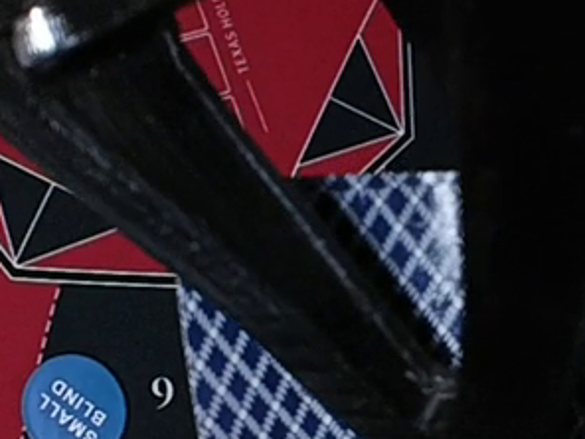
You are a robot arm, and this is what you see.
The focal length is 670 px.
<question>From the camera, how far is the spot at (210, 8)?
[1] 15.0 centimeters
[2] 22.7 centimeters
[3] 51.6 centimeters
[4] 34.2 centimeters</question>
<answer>4</answer>
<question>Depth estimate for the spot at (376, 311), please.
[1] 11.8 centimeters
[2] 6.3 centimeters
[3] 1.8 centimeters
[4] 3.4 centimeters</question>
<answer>2</answer>
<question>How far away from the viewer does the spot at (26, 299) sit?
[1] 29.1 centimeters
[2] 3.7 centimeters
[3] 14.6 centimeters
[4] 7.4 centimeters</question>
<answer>1</answer>
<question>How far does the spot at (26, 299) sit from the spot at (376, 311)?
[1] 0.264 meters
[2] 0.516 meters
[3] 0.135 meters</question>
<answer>1</answer>
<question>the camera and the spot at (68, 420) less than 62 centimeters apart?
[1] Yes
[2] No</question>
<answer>1</answer>
